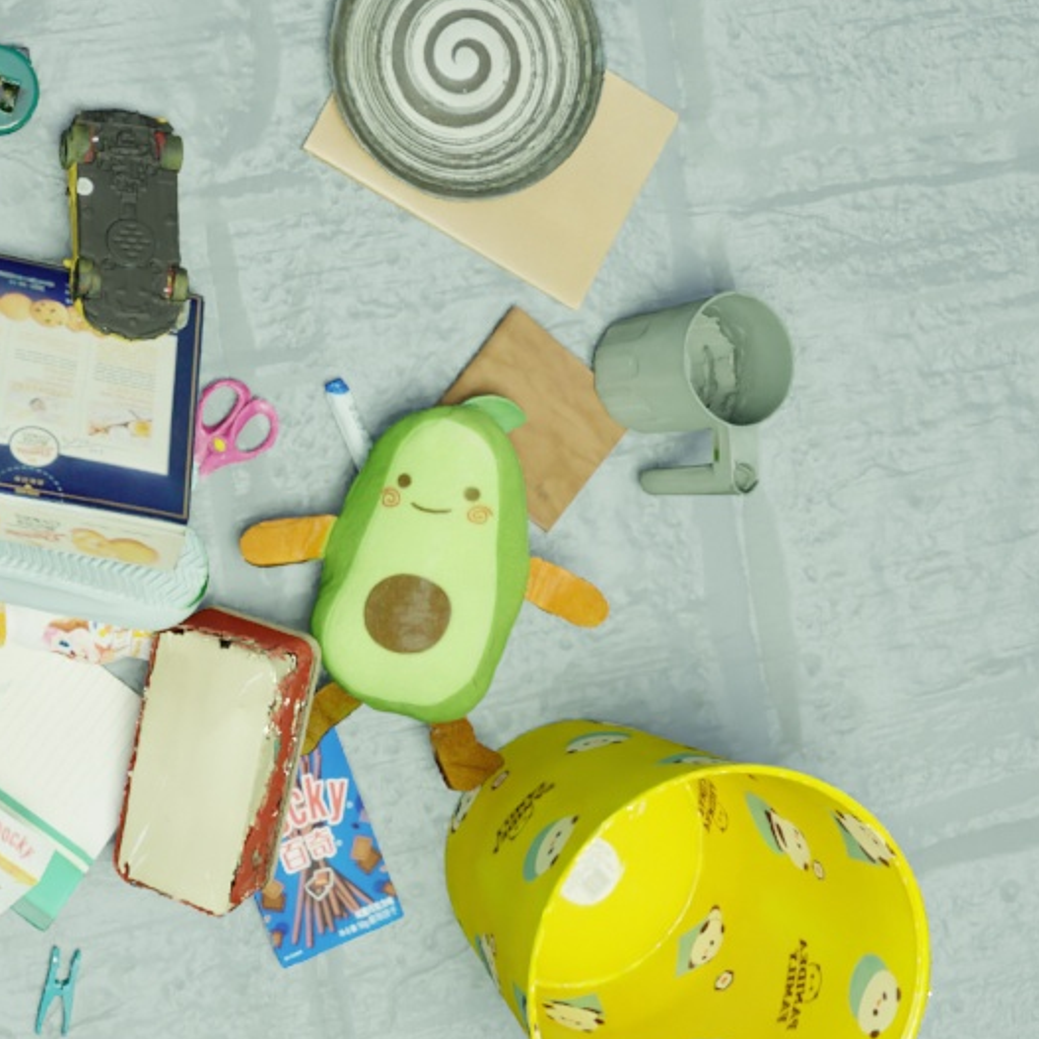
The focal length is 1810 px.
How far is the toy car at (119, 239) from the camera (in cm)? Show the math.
Opposite edges: (119, 108), (132, 339)
Actual span ≈ 13.7 cm
Span in the image = √((132 − 119)² + (339 − 108)²) = 231 px
Depth = focal length × actual span / span in the image = 1810 × 13.7 / 231 = 107.3 cm
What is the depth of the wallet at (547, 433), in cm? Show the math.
Opposite edges: (467, 363), (593, 475)
Actual span ≈ 10.8 cm
Span in the image = √((593 − 467)² + (475 − 363)²) = 169 px
Depth = focal length × actual span / span in the image = 1810 × 10.8 / 169 = 115.7 cm
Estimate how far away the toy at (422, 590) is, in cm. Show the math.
Opposite edges: (365, 455), (499, 767)
Actual span ≈ 20.7 cm
Span in the image = √((499 − 365)² + (767 − 455)²) = 340 px
Depth = focal length × actual span / span in the image = 1810 × 20.7 / 340 = 110.2 cm
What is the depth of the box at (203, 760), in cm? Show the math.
Opposite edges: (242, 614), (181, 904)
Actual span ≈ 17.4 cm
Span in the image = √((242 − 181)² + (904 − 614)²) = 296 px
Depth = focal length × actual span / span in the image = 1810 × 17.4 / 296 = 106.4 cm
